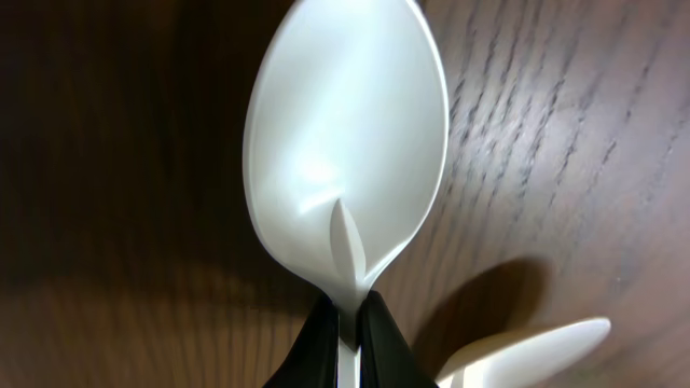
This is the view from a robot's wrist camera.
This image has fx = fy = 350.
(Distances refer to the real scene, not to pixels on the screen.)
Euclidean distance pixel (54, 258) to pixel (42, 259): 0.002 metres.
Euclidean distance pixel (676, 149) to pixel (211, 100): 0.104 metres.
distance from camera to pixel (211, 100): 0.062 metres.
